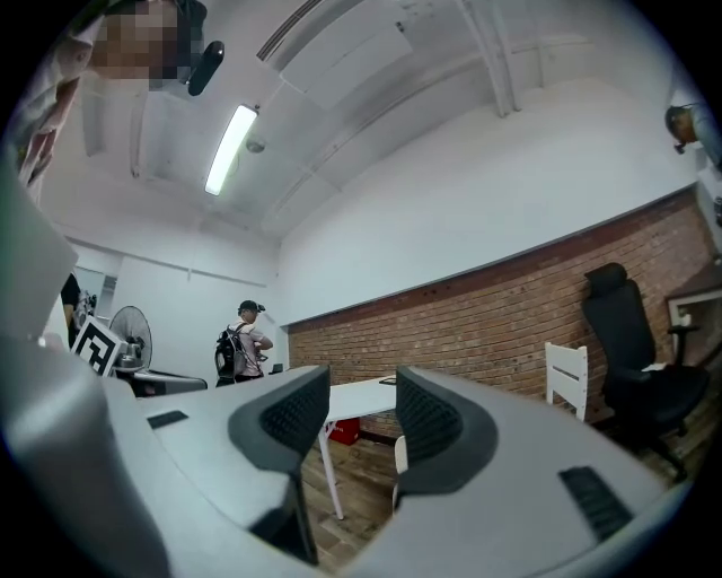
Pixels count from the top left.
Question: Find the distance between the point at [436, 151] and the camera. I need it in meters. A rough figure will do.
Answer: 1.37 m

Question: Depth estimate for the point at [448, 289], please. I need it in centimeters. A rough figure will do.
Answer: 128 cm

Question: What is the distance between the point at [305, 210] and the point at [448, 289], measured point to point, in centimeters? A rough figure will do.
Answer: 242 cm

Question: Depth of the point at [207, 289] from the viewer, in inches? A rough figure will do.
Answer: 77 in

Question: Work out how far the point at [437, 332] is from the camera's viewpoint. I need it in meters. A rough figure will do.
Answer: 1.27 m

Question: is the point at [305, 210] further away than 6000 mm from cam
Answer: Nope

